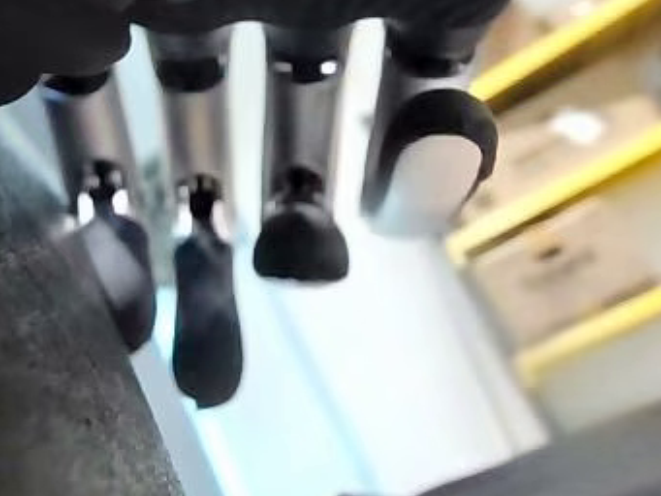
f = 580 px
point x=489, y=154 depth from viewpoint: 12 cm
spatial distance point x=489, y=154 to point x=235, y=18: 6 cm
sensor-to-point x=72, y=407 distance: 7 cm
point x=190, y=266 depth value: 12 cm
